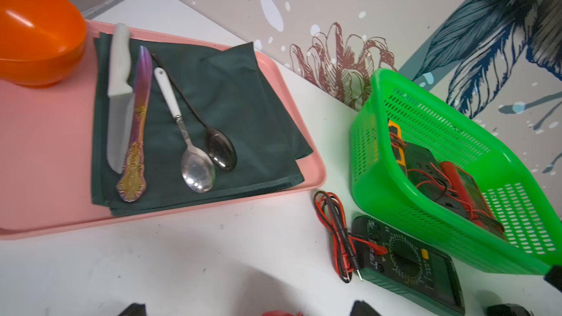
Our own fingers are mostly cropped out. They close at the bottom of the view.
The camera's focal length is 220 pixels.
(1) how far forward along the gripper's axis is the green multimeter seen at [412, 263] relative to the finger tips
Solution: 0.152 metres.
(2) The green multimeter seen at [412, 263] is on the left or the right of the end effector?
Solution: Right.
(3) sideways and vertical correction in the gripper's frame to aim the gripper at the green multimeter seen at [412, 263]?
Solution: Right: 0.218 metres, then down: 0.126 metres.
